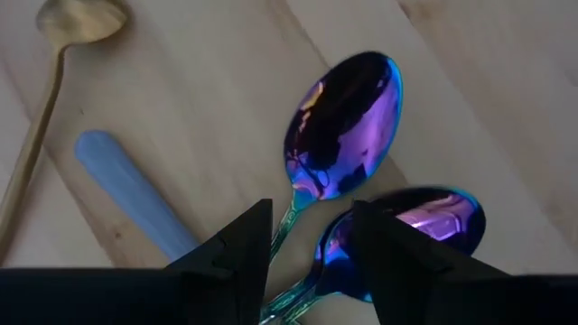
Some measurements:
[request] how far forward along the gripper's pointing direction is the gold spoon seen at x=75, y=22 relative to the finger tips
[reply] Depth-wise, along the approach, the gold spoon seen at x=75, y=22 lies in front of the fingers by 5.5 cm.
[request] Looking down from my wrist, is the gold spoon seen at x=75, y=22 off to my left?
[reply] yes
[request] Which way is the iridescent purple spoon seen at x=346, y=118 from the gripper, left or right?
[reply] To grasp the iridescent purple spoon seen at x=346, y=118, the jaws have to slide right.
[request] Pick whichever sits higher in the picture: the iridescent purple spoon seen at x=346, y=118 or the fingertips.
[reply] In the picture, the iridescent purple spoon seen at x=346, y=118 appears higher than the fingertips.
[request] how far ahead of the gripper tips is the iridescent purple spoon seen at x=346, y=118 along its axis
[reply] Along the tool axis, the iridescent purple spoon seen at x=346, y=118 sits beyond the tool tip by 2.1 cm.
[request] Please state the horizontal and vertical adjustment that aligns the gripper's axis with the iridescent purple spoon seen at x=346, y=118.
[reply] In the gripper's own frame, pointing the fingers straight at the iridescent purple spoon seen at x=346, y=118 calls for a shift of 1.2 cm to the right and 3.3 cm up.
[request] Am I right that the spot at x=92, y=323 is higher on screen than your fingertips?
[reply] No.
